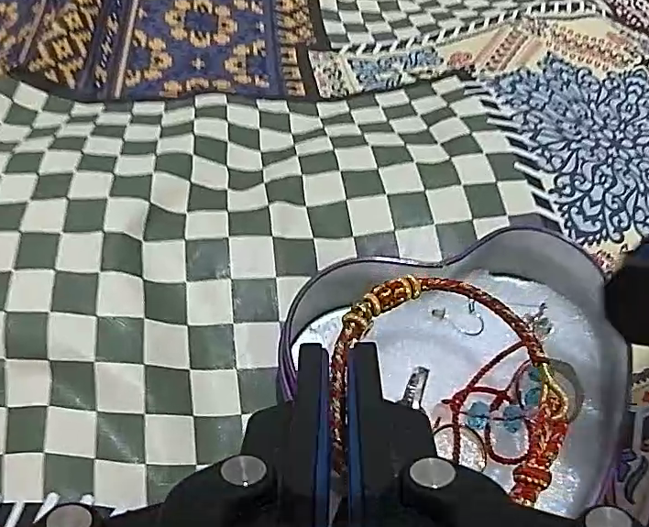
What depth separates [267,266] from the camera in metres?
0.187

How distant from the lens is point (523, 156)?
8.66 inches

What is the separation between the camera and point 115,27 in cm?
27.1

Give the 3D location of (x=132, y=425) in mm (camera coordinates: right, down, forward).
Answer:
(-56, 48, 153)

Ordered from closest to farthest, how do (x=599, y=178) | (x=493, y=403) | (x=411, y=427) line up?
(x=411, y=427) < (x=493, y=403) < (x=599, y=178)

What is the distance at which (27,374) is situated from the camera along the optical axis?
5.93 inches

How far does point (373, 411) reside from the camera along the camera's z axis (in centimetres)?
9.8

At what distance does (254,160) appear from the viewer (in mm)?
229

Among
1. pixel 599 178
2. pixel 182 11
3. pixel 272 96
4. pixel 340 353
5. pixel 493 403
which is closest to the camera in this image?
pixel 340 353

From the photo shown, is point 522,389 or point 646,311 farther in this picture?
point 522,389

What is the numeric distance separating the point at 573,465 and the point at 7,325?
17.0 centimetres

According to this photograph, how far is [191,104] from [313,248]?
0.106 meters

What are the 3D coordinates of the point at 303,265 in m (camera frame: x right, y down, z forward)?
(-0.007, 0.001, 0.190)

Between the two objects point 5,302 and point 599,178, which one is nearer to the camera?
point 5,302

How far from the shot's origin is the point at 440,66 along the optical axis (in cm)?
28.5

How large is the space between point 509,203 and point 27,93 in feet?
0.714

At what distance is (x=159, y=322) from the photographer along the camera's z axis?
17.0 centimetres

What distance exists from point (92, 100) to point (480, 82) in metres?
0.191

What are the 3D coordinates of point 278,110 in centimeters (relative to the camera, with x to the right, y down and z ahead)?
(-2.2, -7.2, 25.8)

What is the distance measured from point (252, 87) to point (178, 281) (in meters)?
0.135

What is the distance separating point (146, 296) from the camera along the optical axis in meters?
0.172

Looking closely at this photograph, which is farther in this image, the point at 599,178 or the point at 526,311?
the point at 599,178

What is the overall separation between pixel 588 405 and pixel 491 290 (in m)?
0.046
